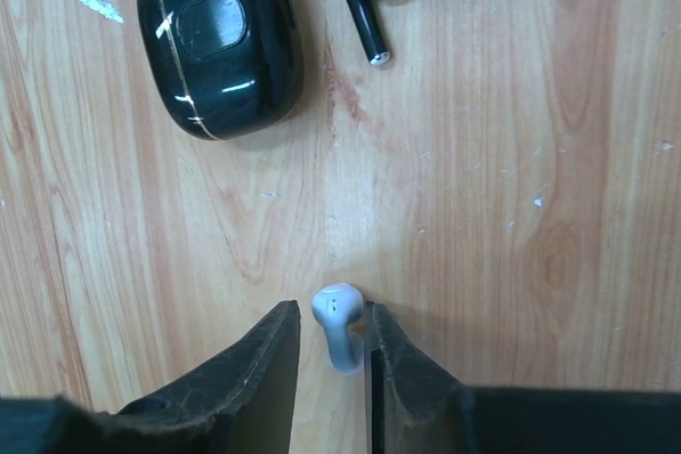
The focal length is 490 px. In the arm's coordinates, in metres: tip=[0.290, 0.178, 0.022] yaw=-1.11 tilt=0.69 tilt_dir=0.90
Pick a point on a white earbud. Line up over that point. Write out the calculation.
White earbud: at (338, 300)
Going straight down, the gripper lands at: (327, 315)
Gap right in the picture ≈ 0.003 m
Gap up in the picture ≈ 0.004 m
Picture right, in the arm's axes = (cos(yaw), sin(yaw)) = (cos(-1.11), sin(-1.11)) = (0.445, -0.896)
Picture up, in the arm's axes = (-sin(yaw), cos(yaw)) = (0.896, 0.445)
Move = gap right × picture right + gap up × picture up = 0.003 × (0.445, -0.896) + 0.004 × (0.896, 0.445) = (0.005, -0.001) m
New position = tip + move = (0.290, 0.178) + (0.005, -0.001) = (0.295, 0.177) m
Distance to move = √(0.005² + (-0.001)²) = 0.005 m
Lined up before the move (within 0.02 m)? 0.005 < 0.02, so yes
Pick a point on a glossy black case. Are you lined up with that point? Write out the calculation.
Glossy black case: at (230, 86)
Going straight down, the gripper lands at: (327, 315)
Gap right in the picture ≈ -0.022 m
Gap up in the picture ≈ 0.067 m
Picture right, in the arm's axes = (cos(yaw), sin(yaw)) = (cos(-1.11), sin(-1.11)) = (0.445, -0.896)
Picture up, in the arm's axes = (-sin(yaw), cos(yaw)) = (0.896, 0.445)
Move = gap right × picture right + gap up × picture up = -0.022 × (0.445, -0.896) + 0.067 × (0.896, 0.445) = (0.050, 0.050) m
New position = tip + move = (0.290, 0.178) + (0.050, 0.050) = (0.340, 0.228) m
Distance to move = √(0.050² + 0.050²) = 0.071 m
Lined up (within 0.02 m)? 0.071 ≥ 0.02, so no
